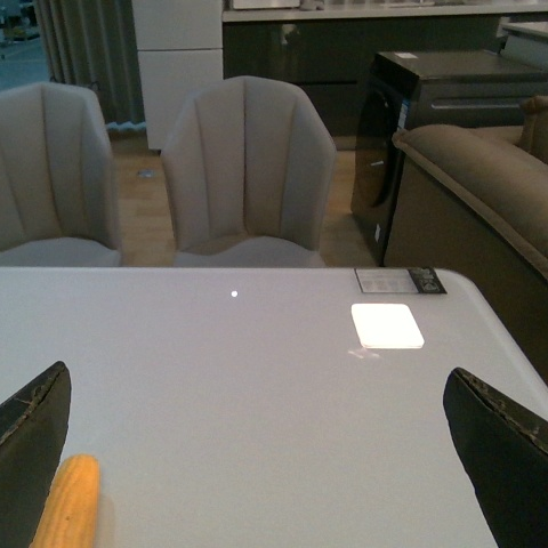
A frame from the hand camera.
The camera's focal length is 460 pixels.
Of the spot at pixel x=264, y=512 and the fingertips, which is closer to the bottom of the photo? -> The spot at pixel x=264, y=512.
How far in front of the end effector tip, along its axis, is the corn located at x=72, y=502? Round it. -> 0.17 metres.
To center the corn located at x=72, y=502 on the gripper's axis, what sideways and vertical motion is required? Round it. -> Left by 0.14 metres, then down by 0.30 metres.
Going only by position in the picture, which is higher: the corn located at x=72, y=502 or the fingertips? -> The fingertips.
